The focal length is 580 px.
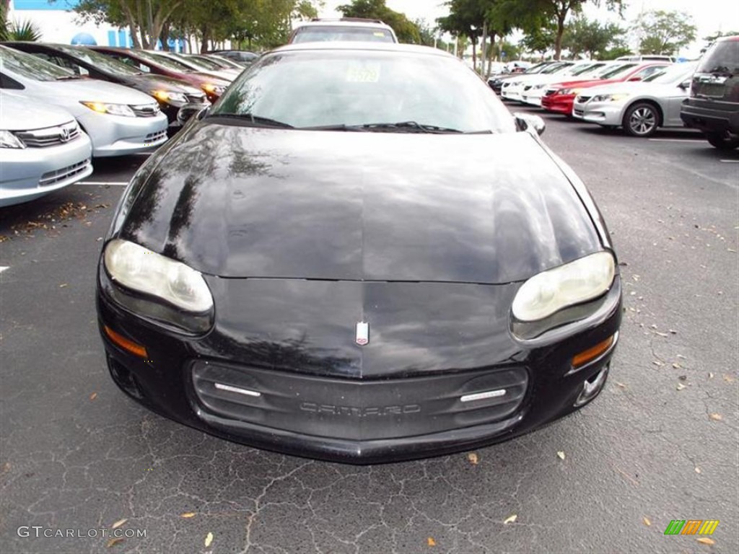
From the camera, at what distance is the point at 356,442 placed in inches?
69.1

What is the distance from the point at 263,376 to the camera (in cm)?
175

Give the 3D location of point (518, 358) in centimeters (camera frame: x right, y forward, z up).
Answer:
(46, 178, -25)

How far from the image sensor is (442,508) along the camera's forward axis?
6.51 ft

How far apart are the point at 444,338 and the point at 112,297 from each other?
1131mm

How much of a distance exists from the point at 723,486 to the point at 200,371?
189 cm

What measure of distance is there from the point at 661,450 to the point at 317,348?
1.50 metres

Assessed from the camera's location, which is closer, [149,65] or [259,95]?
[259,95]

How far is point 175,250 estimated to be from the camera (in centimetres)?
195

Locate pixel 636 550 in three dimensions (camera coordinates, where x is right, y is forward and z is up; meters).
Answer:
(0.84, 1.83, -0.86)

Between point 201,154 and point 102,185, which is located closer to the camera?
point 201,154

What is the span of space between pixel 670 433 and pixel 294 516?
1569 millimetres

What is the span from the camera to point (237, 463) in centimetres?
218

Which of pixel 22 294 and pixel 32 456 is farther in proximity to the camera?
pixel 22 294

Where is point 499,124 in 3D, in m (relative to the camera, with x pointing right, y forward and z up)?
(0.70, 3.13, 0.82)

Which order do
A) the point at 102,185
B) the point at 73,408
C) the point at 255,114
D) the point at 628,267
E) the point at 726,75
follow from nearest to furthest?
the point at 73,408
the point at 255,114
the point at 628,267
the point at 102,185
the point at 726,75

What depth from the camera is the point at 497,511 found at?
1.98m

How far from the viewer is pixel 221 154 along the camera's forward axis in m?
2.55

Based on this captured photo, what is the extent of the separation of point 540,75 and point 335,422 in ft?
62.5

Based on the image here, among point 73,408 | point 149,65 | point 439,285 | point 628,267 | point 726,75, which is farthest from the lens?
point 149,65

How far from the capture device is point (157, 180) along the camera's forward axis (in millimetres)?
2363

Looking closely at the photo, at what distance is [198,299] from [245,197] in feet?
1.73

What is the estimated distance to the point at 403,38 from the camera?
200 ft
